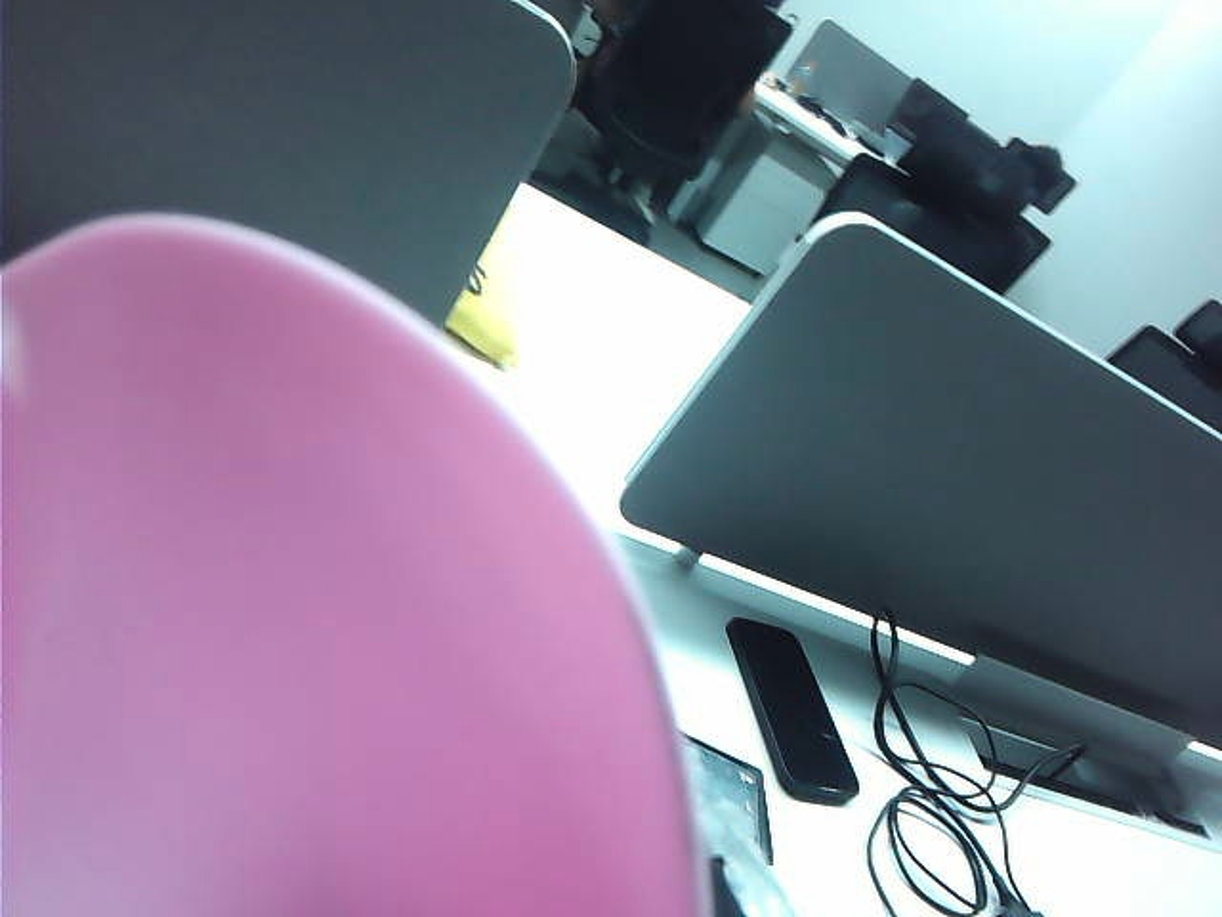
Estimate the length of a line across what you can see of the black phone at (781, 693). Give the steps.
True size ≈ 16.6 cm
Edge pixels: (751, 620), (828, 805)
Size in pixels = √((828 − 751)² + (805 − 620)²) = 200 px
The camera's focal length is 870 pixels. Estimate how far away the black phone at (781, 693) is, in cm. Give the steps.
Depth = focal length × true size ÷ size in pixels = 870 × 16.6 ÷ 200 = 72.2 cm
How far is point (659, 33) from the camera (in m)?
2.846
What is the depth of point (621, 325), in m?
1.124
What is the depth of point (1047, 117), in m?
3.704
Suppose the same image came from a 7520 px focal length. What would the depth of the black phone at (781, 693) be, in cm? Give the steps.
Depth = focal length × true size ÷ size in pixels = 7520 × 16.6 ÷ 200 = 624.2 cm
